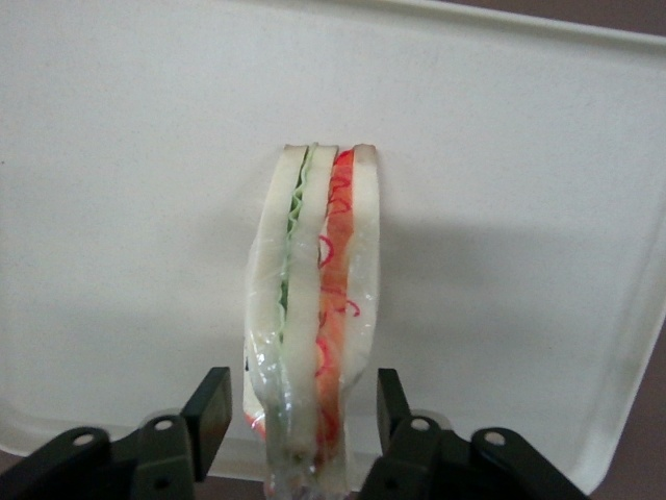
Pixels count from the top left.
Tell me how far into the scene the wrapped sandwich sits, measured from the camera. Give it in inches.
6.1
